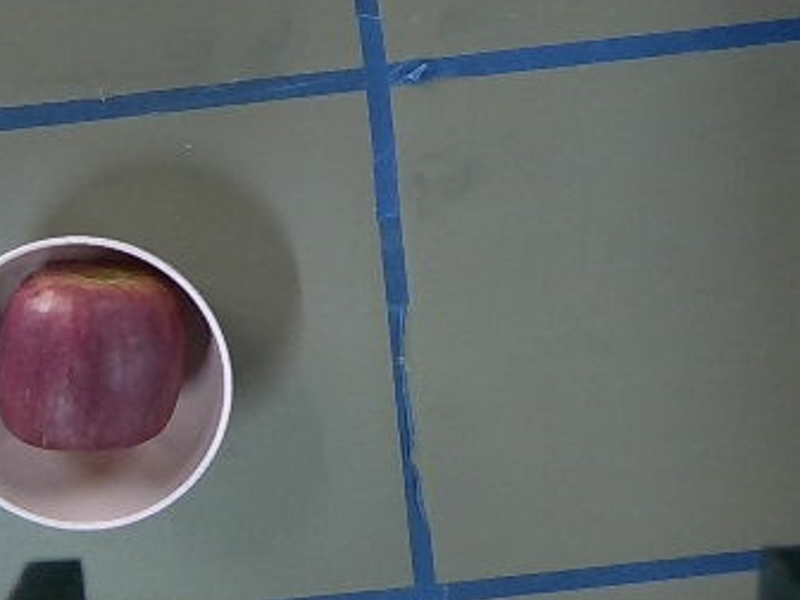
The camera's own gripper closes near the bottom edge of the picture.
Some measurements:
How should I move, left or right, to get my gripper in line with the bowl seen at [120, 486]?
left

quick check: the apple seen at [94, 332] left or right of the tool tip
left

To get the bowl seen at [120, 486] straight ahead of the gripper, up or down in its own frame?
down

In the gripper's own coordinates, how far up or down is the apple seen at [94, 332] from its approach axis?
down by 2.9 cm

